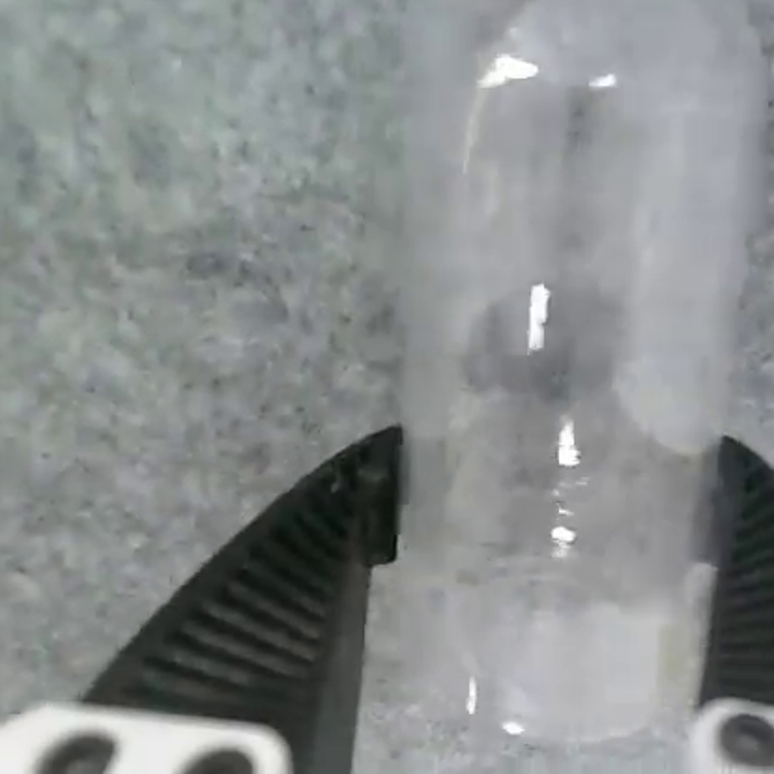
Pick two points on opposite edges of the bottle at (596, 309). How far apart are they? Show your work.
True size: about 5.3 cm
Endpoints: (400, 297), (734, 318)
Size in pixels = sqrt((734 - 400)^2 + (318 - 297)^2) = 335 px
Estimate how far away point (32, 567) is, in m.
0.133
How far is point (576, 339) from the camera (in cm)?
12.3
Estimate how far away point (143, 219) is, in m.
0.121
